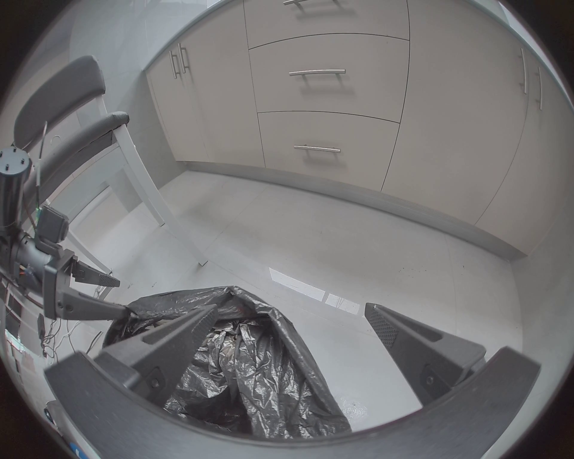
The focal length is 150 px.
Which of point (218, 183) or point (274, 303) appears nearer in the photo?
point (274, 303)

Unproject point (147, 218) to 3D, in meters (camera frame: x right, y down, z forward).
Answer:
(-0.753, -0.057, 0.656)

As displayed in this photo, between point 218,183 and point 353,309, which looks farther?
point 218,183

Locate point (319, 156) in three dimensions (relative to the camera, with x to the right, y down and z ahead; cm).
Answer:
(10.6, -24.3, 48.5)

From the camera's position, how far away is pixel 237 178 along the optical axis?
82.7 centimetres

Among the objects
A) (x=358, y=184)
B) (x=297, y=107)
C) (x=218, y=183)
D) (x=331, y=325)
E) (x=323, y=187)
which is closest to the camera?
(x=331, y=325)

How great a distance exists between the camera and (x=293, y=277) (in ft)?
1.34

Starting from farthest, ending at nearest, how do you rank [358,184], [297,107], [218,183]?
[218,183] → [358,184] → [297,107]

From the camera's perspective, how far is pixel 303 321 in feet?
1.07

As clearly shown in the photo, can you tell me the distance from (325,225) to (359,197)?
19.4 centimetres

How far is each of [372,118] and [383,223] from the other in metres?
0.36

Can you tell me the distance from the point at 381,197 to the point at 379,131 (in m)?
0.25

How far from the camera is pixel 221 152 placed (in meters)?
0.67

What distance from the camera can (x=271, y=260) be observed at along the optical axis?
17.72 inches

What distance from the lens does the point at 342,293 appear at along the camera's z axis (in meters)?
0.36

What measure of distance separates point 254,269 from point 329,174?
0.40 metres

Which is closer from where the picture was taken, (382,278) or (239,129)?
(382,278)

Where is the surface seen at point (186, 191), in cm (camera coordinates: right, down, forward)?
(-59.7, -22.5, 80.0)

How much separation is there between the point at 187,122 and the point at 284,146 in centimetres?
56.9

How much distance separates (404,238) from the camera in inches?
18.13

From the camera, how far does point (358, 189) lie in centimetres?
55.2

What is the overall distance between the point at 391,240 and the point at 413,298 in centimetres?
20.5

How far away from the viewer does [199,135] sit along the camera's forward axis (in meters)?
0.64
